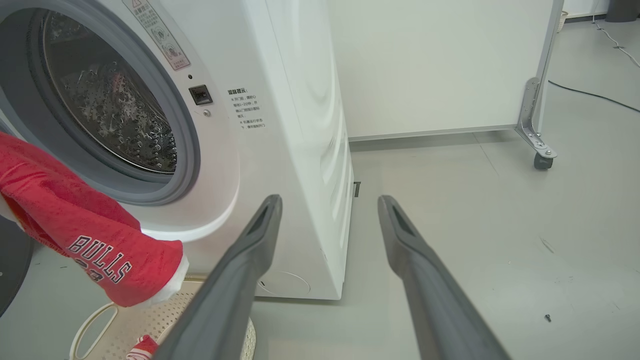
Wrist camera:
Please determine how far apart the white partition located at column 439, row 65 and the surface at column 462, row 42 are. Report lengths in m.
Roughly 0.082 metres.
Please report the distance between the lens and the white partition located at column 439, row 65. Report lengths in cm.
Roughly 75.6 centimetres.
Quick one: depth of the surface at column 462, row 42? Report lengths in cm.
Roughly 70.7 centimetres.
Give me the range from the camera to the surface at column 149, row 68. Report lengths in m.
Roughly 0.273 metres.
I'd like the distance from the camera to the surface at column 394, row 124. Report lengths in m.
Roughly 0.905 metres.
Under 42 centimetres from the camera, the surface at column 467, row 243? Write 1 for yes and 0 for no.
0
